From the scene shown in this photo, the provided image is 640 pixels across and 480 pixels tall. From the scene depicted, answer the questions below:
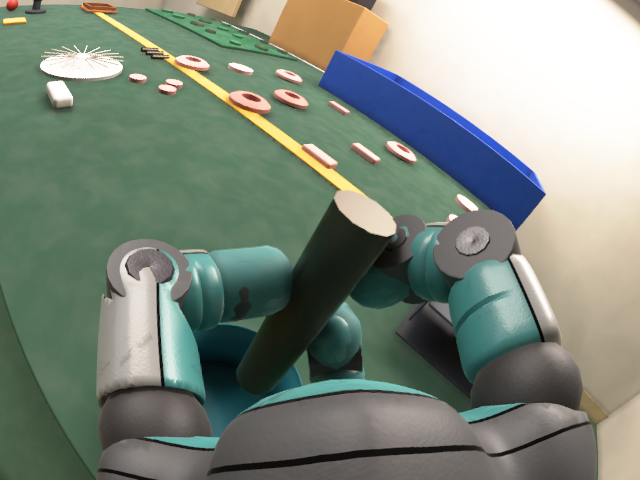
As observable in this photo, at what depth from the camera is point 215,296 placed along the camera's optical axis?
8.2 cm

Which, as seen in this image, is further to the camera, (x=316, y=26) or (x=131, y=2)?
(x=131, y=2)

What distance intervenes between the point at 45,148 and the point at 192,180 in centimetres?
23.9

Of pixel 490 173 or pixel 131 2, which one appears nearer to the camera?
pixel 490 173

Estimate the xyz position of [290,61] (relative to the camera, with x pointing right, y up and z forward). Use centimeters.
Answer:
(-15.6, 94.5, 156.0)

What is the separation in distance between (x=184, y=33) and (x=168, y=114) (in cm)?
101.4

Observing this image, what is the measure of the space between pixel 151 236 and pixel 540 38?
81.08 inches

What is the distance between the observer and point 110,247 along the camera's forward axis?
0.297 meters

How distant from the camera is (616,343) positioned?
4.813 ft

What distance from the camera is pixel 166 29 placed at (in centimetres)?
116.9

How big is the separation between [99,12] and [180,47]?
68.1 cm

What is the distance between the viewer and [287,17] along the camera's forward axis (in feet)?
5.631

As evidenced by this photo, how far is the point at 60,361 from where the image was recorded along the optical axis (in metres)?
0.193

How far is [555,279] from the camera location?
1660 mm

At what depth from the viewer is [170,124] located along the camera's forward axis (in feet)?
1.762

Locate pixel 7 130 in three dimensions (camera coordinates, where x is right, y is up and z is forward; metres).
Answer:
(-0.486, 0.170, 0.325)

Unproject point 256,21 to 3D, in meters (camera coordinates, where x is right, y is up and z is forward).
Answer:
(-0.530, 1.824, 2.289)

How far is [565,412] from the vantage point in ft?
0.130

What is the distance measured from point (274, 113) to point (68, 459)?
1.100 metres

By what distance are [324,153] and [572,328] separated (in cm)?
204.9

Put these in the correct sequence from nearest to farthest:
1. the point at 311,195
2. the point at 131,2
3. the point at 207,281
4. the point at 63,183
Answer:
the point at 207,281 → the point at 63,183 → the point at 311,195 → the point at 131,2

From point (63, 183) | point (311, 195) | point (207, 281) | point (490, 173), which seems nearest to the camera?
point (207, 281)

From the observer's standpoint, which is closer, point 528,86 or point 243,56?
point 243,56
